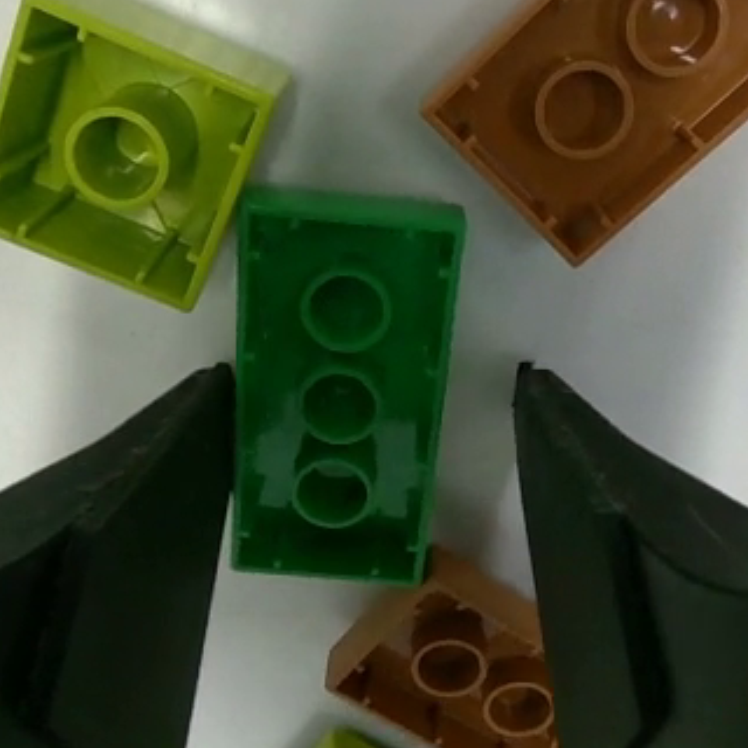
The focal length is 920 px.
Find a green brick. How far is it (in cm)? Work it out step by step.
Location: (344, 274)
Opposite edges: (238, 376), (443, 394)
Apparent span = sqrt((443 - 238)**2 + (394 - 376)**2) = 206 px
Physical span ~ 3.0 cm
Depth = focal length * physical span / apparent span = 920 * 3.0 / 206 = 13.4 cm
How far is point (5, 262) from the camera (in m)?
0.142
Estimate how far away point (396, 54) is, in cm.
12.9
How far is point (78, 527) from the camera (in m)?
0.083
